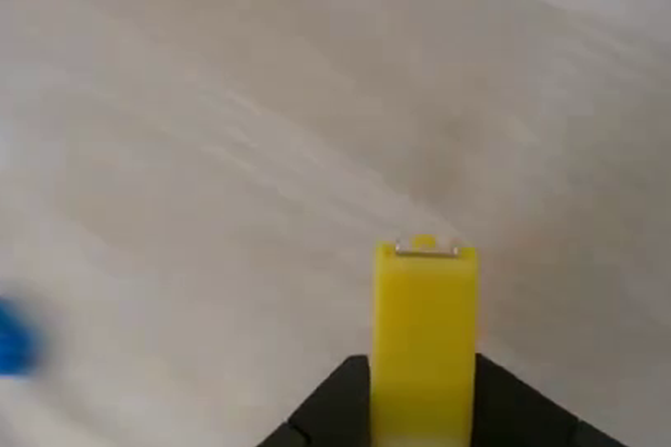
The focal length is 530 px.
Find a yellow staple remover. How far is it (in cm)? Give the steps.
Pixel: (424, 347)
Edges: (374, 345), (476, 350)
Size in pixels = √((476 - 374)² + (350 - 345)²) = 102 px
Actual size ≈ 1.7 cm
Depth = focal length · actual size / size in pixels = 530 · 1.7 / 102 = 8.8 cm
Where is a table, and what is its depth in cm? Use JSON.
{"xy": [653, 180], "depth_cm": 10.5}
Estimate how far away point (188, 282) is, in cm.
16.8
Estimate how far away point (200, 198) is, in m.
0.158
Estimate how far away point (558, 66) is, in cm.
10.8
